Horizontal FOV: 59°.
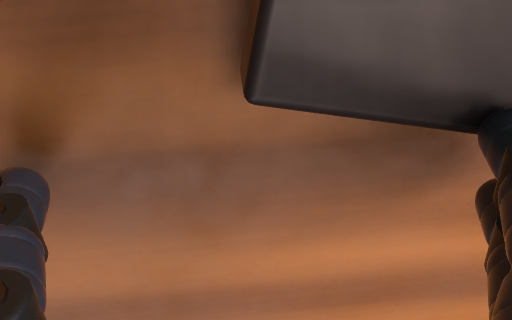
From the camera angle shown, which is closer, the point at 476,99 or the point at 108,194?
the point at 476,99

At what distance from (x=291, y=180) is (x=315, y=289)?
0.169 ft

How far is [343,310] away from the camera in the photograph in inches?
6.95

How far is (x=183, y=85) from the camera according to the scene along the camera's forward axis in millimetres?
122

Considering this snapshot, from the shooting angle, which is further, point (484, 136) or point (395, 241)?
point (395, 241)

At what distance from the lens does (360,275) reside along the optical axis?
0.17m

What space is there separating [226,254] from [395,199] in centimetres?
6.0

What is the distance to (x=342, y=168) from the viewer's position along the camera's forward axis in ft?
0.46

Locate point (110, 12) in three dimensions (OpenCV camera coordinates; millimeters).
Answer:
(-35, -36, 110)

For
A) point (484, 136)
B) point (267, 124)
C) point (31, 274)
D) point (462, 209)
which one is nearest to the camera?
point (31, 274)

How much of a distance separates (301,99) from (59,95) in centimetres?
6.5

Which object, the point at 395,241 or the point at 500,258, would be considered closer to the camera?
the point at 500,258

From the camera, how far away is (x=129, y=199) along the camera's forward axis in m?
0.14

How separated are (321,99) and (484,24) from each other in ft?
0.13

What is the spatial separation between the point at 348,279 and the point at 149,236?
0.07 meters

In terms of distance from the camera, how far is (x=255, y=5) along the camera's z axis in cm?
10.1

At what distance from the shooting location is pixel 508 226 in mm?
81

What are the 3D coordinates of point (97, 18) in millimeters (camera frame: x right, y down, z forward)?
(-39, -35, 110)

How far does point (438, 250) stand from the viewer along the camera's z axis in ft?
0.54

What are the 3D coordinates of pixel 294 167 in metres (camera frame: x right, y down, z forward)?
(0.012, 0.002, 0.139)

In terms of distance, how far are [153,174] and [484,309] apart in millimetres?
144

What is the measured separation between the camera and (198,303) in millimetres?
168

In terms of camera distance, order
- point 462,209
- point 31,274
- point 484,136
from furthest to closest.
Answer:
point 462,209, point 484,136, point 31,274
